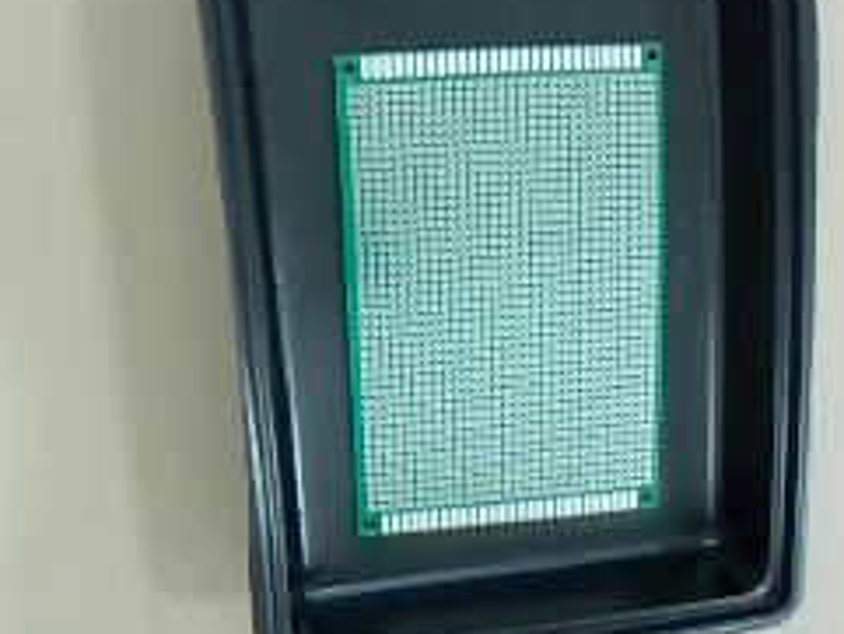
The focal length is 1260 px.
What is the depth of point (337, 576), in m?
0.319
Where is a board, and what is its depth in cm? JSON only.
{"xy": [502, 288], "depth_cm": 30.0}
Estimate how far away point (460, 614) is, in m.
0.309
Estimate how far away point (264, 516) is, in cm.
28.2
